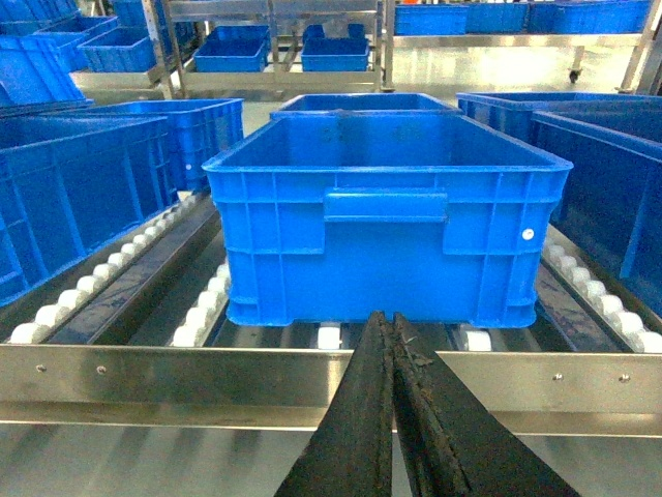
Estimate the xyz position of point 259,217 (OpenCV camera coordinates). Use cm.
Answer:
(-7.1, -3.4, 36.6)

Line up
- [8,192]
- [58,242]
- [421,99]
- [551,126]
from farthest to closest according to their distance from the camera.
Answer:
[421,99]
[551,126]
[58,242]
[8,192]

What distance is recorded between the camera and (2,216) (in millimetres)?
444

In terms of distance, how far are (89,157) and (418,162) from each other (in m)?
0.523

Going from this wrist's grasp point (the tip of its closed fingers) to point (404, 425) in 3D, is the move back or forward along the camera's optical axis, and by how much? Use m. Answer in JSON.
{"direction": "back", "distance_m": 0.030}

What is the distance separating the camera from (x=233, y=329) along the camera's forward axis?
46.2cm

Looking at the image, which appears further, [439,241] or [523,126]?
[523,126]

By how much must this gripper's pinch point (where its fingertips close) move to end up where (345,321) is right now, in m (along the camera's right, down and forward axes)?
(-0.002, 0.043, 0.319)

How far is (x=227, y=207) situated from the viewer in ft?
1.199

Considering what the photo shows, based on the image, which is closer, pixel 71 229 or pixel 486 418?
pixel 486 418

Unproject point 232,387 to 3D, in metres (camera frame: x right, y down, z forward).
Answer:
(-0.097, 0.119, 0.374)

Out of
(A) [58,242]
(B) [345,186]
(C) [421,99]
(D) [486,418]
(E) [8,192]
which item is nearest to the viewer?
(D) [486,418]

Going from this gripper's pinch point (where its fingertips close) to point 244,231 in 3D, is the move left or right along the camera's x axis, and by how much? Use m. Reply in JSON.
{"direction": "left", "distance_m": 0.095}

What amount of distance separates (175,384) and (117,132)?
43.9 centimetres

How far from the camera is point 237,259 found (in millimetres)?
390

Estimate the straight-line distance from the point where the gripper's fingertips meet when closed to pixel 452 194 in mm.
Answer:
276

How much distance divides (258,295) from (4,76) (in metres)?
0.956

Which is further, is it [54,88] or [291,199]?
[54,88]

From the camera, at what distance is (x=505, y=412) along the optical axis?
381mm

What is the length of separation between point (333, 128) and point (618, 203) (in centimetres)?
44.9

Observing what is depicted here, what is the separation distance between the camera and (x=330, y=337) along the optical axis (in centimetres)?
41.7

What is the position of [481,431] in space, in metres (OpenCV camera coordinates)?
(0.021, 0.026, 0.062)

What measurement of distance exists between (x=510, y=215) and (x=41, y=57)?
3.872 feet

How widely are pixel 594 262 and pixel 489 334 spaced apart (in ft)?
1.059

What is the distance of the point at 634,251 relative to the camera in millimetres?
489

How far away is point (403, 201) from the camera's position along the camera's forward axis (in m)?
0.342

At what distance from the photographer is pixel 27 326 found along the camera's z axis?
421 mm
